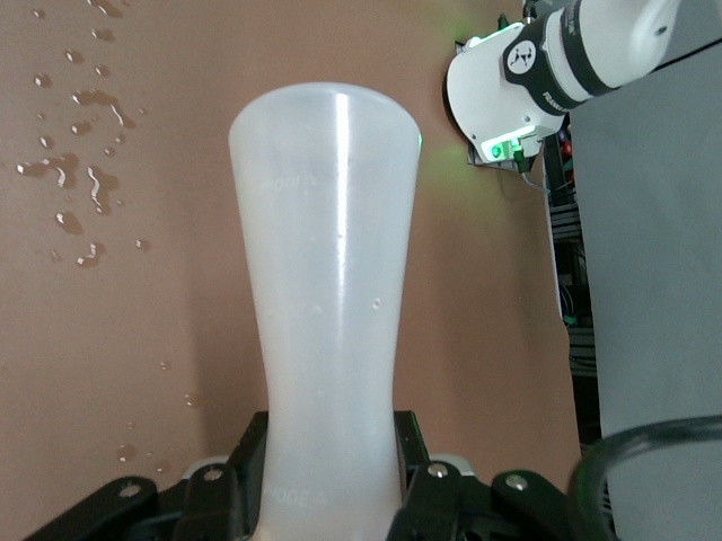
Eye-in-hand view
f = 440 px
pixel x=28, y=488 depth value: 0.304 meters.
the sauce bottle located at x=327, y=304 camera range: 0.133 meters.
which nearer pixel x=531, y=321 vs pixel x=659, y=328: Pixel x=531, y=321.
